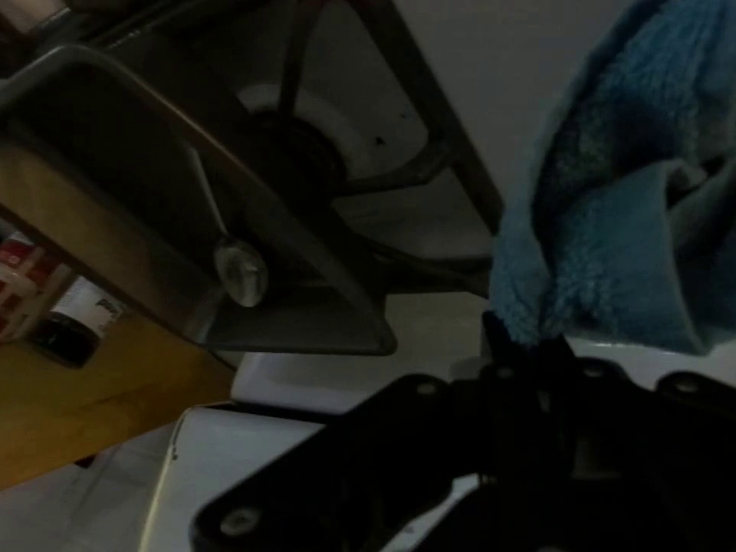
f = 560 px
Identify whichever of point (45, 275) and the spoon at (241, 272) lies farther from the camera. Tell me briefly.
Point (45, 275), by depth.
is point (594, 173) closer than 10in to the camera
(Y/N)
Y
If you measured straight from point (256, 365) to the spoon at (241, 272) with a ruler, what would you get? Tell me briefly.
Roughly 6.0in in a straight line.
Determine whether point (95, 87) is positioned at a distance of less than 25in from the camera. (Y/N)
Y
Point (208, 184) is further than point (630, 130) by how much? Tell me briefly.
The gap is 8.6in.
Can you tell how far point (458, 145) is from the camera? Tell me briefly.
Depth: 11.2in.
